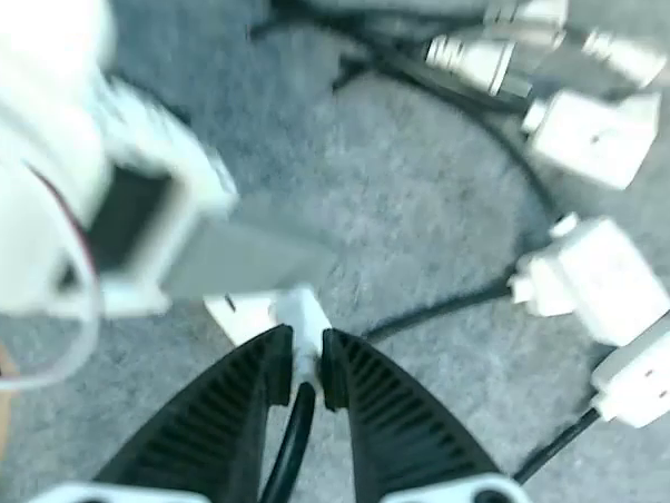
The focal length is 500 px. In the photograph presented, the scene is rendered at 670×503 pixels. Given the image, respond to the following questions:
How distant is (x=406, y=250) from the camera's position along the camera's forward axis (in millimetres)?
247

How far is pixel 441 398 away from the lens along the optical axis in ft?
0.792

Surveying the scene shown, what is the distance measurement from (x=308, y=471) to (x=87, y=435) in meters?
0.099

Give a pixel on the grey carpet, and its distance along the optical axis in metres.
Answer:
[421,236], 0.249 metres

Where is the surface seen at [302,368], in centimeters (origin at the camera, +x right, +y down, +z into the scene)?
(-0.8, 3.0, 12.7)

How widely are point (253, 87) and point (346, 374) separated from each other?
0.180m

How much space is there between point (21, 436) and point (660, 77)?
0.363 meters

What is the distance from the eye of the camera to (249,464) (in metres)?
0.092

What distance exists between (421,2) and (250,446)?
243mm

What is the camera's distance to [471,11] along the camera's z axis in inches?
10.37

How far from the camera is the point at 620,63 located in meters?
0.260

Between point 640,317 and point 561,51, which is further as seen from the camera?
point 561,51

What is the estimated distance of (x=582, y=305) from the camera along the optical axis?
219 mm

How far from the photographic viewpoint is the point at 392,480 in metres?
0.082

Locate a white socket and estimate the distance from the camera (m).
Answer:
(240,315), 0.220 m

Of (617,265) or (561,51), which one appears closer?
(617,265)

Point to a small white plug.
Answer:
(301, 319)

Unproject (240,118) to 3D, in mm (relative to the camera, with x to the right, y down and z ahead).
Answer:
(-46, -65, 247)

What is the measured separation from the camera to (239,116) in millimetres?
247
